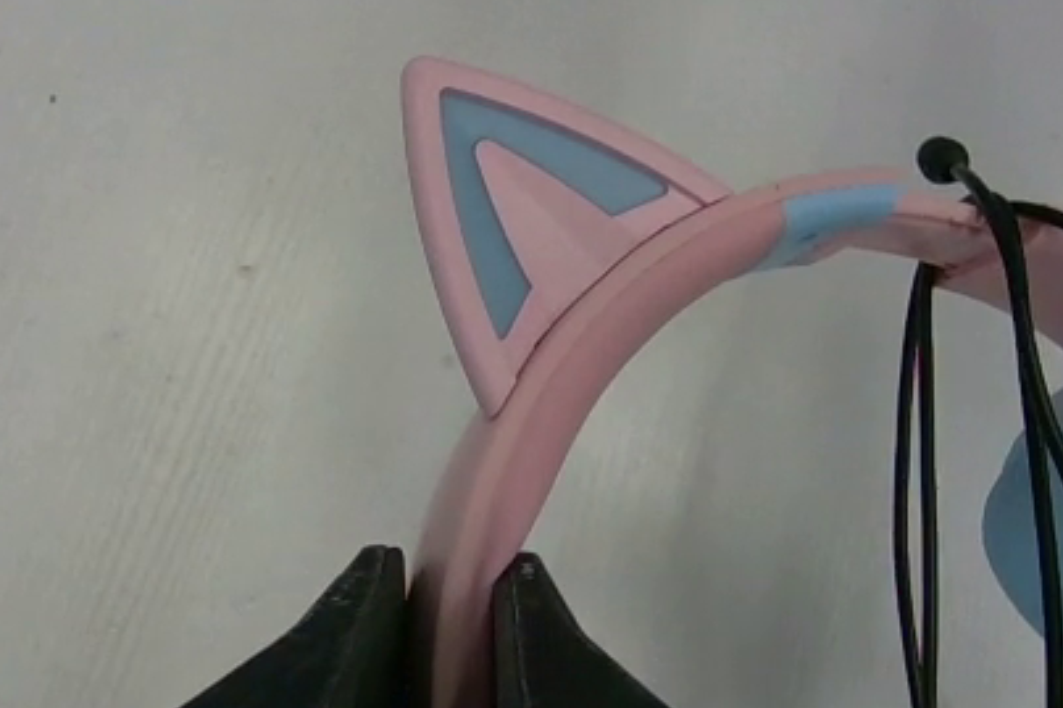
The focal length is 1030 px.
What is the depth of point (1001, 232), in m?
0.17
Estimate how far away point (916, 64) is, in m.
0.36
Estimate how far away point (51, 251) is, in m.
0.27
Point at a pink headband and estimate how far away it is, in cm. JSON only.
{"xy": [606, 275], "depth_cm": 14.2}
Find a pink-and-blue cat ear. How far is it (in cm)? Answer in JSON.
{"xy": [538, 190], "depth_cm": 14.3}
